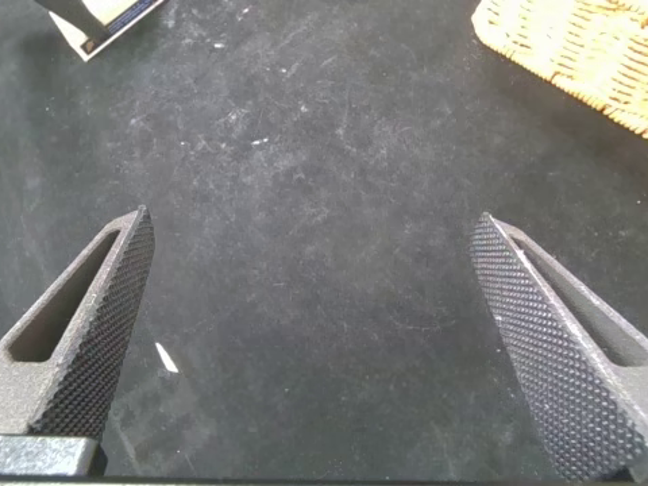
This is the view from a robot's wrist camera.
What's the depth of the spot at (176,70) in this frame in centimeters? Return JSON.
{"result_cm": 32.7}
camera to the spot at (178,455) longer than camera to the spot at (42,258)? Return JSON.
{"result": false}
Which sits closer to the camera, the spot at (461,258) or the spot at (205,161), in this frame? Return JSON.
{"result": "spot at (461,258)"}
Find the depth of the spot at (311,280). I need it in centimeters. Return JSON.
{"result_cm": 24.5}
